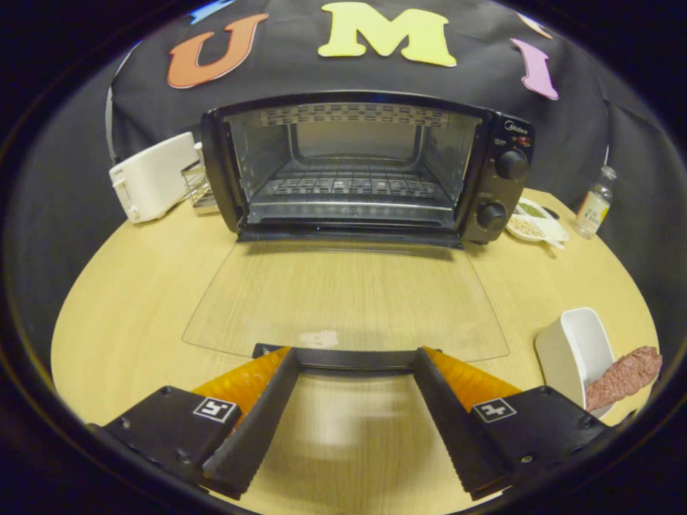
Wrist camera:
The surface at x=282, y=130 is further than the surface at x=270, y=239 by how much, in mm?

About 67 mm further away.

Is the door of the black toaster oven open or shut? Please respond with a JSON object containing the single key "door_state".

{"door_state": "open"}

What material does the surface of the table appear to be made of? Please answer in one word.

Wood

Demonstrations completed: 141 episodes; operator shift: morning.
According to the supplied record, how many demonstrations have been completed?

The record states that 141 episodes have been completed.

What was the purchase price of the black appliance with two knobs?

The price of the appliance cannot be determined from the photo.

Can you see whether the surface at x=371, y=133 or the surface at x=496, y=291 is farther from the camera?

The surface at x=371, y=133 is further.

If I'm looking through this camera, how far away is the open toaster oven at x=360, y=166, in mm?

Maybe 396 mm.

